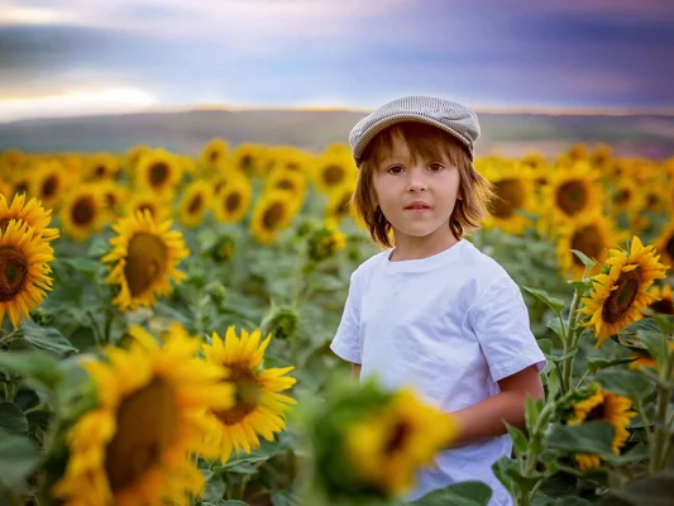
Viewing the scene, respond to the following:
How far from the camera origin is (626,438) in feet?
6.59

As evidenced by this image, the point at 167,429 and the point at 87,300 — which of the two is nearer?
the point at 167,429

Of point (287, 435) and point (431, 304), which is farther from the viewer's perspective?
point (287, 435)

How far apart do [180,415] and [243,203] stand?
4763mm

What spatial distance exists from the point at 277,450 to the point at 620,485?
48.7 inches

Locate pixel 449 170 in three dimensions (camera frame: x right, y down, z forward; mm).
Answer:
(279, -205, 2018)

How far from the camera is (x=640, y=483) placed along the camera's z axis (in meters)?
1.48

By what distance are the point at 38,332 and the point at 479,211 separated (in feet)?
4.25

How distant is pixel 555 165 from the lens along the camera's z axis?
23.8ft

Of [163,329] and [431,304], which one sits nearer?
[431,304]

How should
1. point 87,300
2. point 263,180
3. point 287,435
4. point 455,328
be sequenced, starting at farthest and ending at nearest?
point 263,180 > point 87,300 > point 287,435 > point 455,328

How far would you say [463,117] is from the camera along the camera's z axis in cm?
203

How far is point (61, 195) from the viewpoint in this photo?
5.24m

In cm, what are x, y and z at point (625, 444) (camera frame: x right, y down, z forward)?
(73, 49, 208)

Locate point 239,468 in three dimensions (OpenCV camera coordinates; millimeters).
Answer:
(-281, 622, 2337)

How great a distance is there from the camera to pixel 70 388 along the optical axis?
46.8 inches

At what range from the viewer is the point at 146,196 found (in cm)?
478

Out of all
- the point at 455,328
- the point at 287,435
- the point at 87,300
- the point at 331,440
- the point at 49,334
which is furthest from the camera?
the point at 87,300

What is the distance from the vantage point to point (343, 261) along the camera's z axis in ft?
16.8

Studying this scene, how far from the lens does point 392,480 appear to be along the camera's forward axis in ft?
3.50

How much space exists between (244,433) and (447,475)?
1.60 ft

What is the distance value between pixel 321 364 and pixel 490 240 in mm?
2021

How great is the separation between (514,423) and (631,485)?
39 cm
